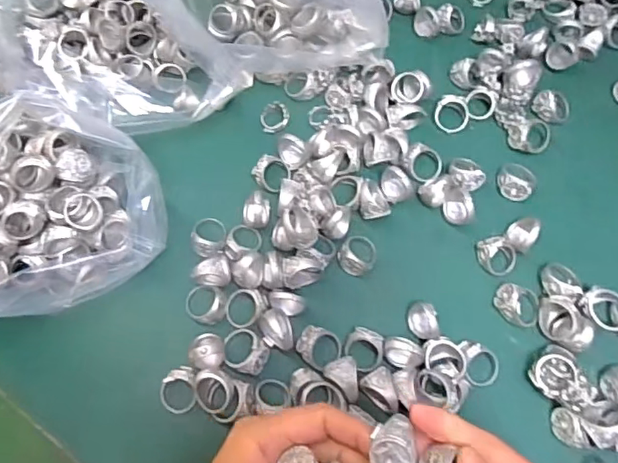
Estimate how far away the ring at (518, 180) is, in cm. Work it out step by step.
Edge pixels: (495, 181), (536, 181)
Real size: about 3.1 cm
Apparent size = 536 - 495 = 41 px
Focal length: about 530 px
Depth = focal length * real size / apparent size = 530 * 3.1 / 41 = 40.1 cm
